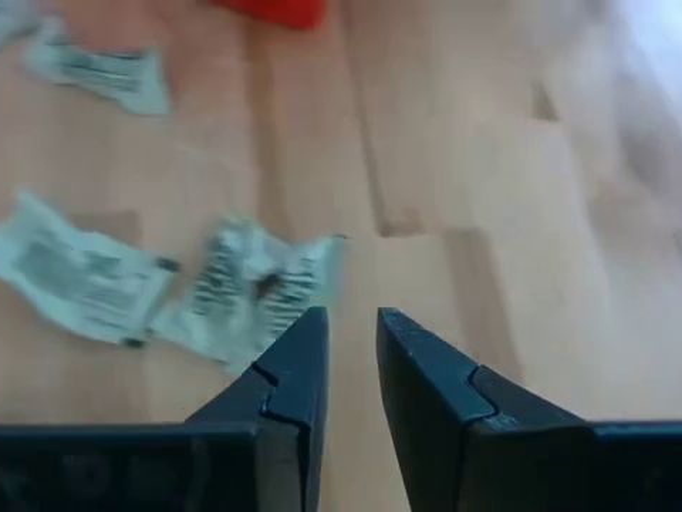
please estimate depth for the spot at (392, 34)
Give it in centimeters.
20.3 cm.
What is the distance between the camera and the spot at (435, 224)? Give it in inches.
7.2 in.
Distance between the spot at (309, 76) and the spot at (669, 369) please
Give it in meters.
0.181 m.
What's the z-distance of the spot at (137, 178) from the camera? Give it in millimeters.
169 mm.
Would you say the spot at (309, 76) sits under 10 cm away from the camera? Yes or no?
No.
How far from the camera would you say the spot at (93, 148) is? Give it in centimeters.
16.9 cm.
